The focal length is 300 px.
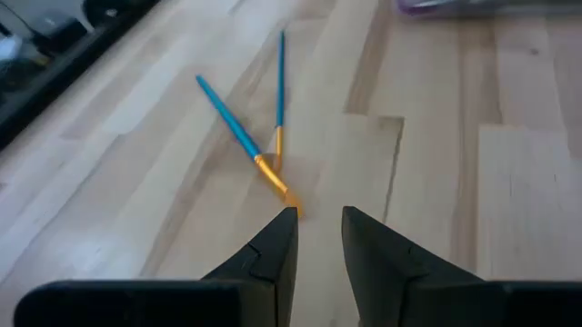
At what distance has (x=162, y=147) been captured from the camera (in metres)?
0.236

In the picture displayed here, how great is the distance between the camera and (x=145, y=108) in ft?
0.903

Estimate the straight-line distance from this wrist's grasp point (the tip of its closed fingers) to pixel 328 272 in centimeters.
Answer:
5.5

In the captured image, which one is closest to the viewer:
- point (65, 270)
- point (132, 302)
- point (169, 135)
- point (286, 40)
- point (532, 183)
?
point (132, 302)

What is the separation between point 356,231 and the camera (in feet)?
0.286

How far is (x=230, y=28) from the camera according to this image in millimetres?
331

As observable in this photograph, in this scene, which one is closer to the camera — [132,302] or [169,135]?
[132,302]

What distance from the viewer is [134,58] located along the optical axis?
339 mm

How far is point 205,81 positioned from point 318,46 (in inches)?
4.35

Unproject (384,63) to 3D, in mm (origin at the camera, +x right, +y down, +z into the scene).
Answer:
(73, -83, 237)

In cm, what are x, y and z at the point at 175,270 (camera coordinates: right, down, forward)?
(-6.8, 6.1, 17.1)

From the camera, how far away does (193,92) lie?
273 millimetres

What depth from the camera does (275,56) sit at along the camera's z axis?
0.907ft

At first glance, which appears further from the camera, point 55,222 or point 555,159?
point 55,222

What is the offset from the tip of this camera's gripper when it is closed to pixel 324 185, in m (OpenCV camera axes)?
(0.009, -0.007, 0.072)

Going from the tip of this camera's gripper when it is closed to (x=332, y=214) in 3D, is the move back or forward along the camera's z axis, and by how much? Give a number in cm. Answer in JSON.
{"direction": "forward", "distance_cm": 6.0}

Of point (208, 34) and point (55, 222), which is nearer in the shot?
point (55, 222)

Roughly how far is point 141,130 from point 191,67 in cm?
8.6

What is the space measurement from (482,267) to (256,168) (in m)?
0.138

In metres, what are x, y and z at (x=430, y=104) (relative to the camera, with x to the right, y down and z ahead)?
(0.094, -0.043, 0.201)

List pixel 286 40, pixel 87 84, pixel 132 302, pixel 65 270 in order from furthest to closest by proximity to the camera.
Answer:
pixel 87 84
pixel 286 40
pixel 65 270
pixel 132 302

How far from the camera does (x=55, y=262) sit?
19.2cm

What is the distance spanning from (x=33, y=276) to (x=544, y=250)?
0.959ft

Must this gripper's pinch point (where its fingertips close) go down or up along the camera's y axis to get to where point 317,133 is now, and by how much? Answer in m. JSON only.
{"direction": "up", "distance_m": 0.043}

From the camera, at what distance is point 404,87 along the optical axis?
0.215 meters

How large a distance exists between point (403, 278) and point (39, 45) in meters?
0.495

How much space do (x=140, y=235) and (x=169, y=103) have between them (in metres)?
0.132
